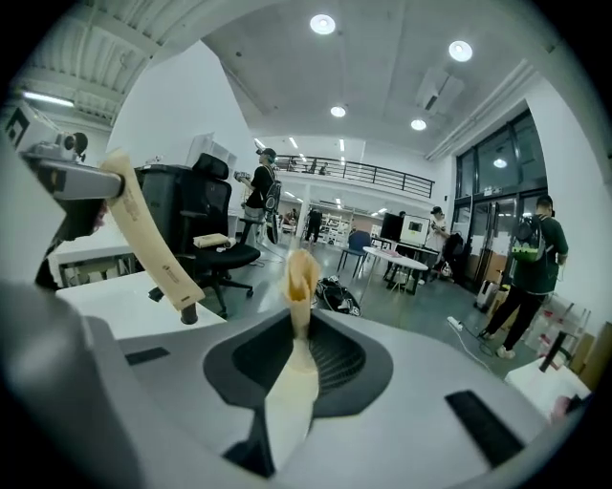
closer to camera: the spot at (254, 259) or the spot at (382, 157)? Use a full sentence.
Depth-wise, of the spot at (254, 259) and the spot at (382, 157), the nearer is the spot at (254, 259).
Has the black office chair got more than 2 meters of space between it and the camera? True or false?
False
Please compute the straight-line distance between the spot at (196, 195) and the spot at (250, 156). I need it in metres. Use a full sentence.
Measured point to point, the spot at (196, 195) and the spot at (250, 156) are 3.06 meters apart.
